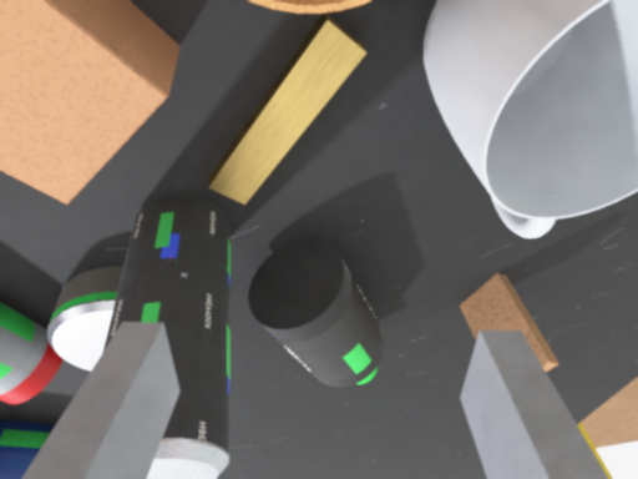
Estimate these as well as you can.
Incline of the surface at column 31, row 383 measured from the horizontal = 38°
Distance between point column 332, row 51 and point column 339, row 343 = 15.9 centimetres
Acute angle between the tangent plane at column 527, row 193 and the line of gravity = 1°
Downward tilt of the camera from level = 44°
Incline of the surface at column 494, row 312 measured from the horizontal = 90°
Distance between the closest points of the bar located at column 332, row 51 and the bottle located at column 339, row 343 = 5.1 centimetres
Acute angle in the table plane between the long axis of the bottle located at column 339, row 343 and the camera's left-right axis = 68°
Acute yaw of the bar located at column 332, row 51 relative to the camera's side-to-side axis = 51°
